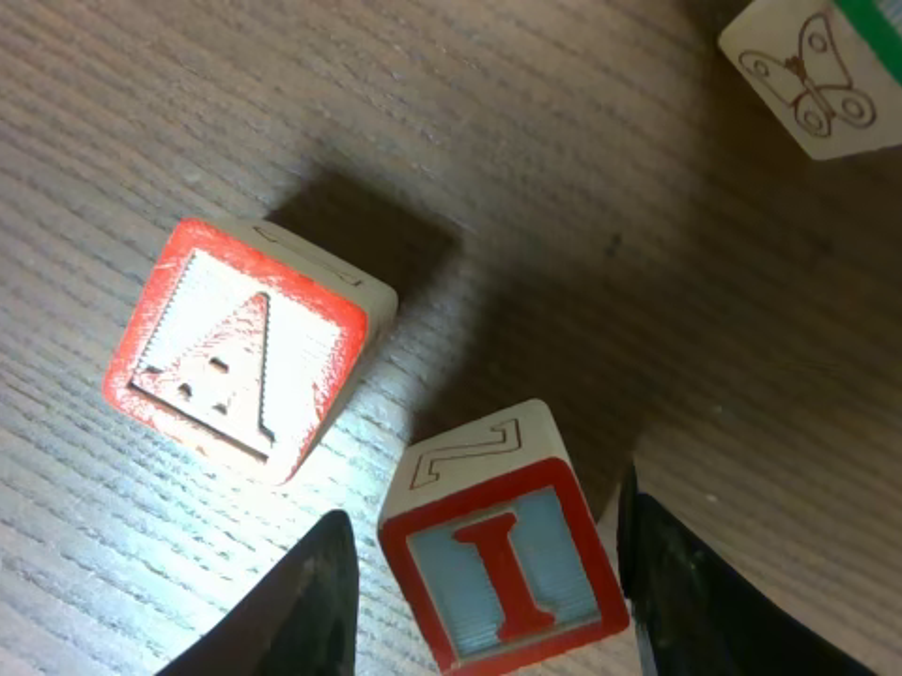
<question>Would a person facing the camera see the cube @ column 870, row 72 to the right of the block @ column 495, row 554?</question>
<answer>No</answer>
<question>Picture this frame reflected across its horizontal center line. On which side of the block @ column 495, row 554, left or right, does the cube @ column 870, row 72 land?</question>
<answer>Right</answer>
